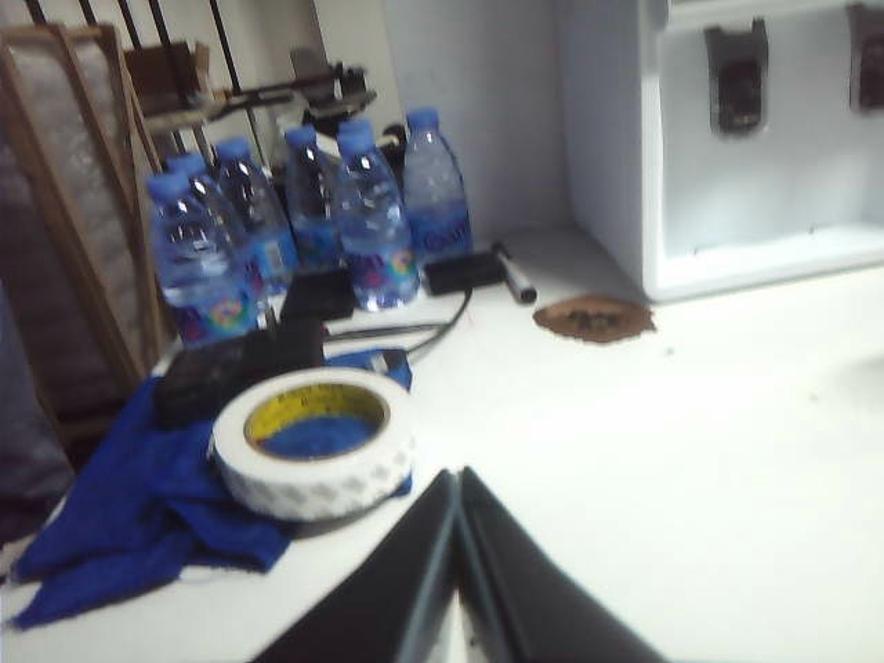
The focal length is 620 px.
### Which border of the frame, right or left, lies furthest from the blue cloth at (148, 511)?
Right.

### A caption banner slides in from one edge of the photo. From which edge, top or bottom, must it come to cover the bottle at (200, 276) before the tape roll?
Top.

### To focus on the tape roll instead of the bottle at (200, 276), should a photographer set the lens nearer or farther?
Nearer.

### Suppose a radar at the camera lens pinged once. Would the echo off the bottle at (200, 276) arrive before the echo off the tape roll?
No.

